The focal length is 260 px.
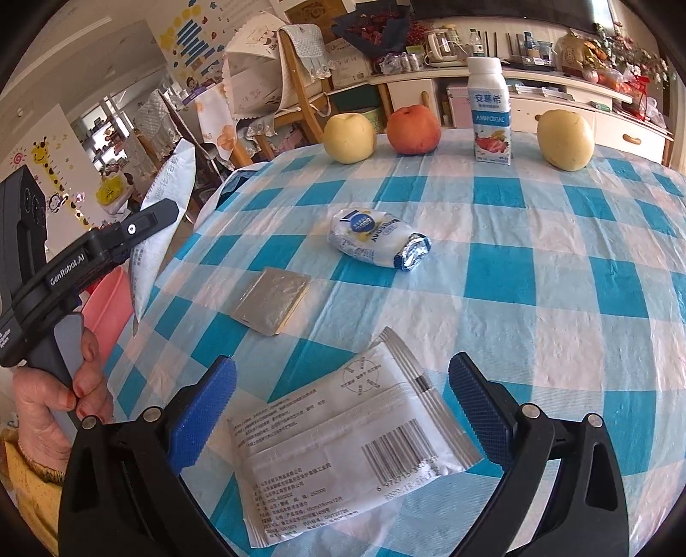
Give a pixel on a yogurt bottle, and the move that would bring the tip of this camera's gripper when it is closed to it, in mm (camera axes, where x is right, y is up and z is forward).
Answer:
(491, 112), offset (165, 231, 89)

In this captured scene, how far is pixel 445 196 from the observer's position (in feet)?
0.833

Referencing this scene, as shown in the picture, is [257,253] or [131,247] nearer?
[131,247]

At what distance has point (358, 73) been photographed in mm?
1184

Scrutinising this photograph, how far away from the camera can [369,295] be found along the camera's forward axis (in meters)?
0.204

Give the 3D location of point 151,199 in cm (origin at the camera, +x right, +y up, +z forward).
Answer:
(-12.6, 5.5, 13.2)

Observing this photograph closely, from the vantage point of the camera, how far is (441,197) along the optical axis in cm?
25.4

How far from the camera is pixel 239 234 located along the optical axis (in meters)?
0.341

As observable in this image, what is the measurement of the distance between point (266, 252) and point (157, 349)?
181 millimetres

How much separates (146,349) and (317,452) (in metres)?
0.273

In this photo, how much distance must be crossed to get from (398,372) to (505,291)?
0.099 metres

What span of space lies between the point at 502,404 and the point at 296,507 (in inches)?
4.55

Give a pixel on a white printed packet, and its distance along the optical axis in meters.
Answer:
(343, 450), 0.116 meters

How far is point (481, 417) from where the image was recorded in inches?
2.96

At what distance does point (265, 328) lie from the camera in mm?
205

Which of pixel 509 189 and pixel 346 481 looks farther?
pixel 509 189

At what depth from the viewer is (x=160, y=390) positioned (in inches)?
8.18

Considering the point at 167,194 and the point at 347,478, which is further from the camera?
the point at 167,194

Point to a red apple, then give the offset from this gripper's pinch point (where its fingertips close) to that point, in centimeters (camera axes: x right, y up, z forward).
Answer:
(414,129), offset (9.0, 23.9, 16.6)

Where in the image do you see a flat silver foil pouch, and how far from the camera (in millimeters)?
(272, 304), 219 millimeters

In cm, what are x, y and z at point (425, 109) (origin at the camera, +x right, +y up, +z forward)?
(10.8, 23.5, 28.8)
